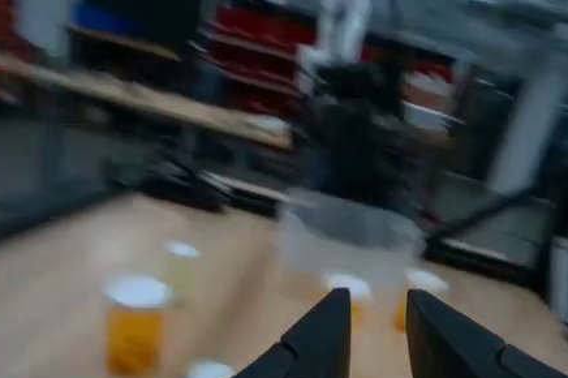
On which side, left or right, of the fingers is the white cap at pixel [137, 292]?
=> left
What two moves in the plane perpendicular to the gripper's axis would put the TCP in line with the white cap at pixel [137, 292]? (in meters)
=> 0.163 left, 0.087 down
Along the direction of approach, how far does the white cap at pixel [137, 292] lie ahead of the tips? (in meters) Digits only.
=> 0.180
